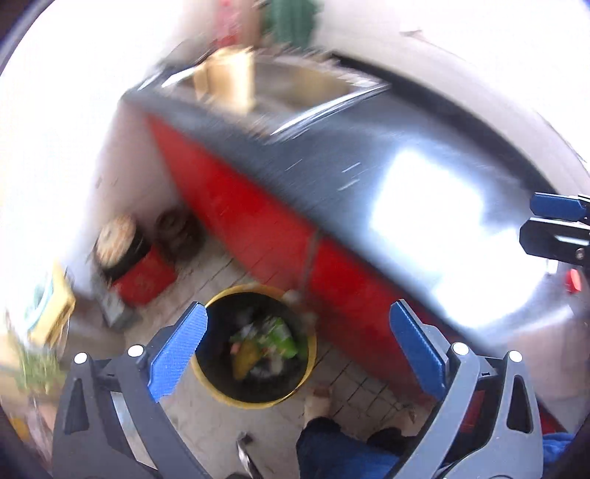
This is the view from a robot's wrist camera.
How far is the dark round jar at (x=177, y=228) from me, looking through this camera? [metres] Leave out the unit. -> 0.868
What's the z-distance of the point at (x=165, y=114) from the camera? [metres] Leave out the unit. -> 0.337
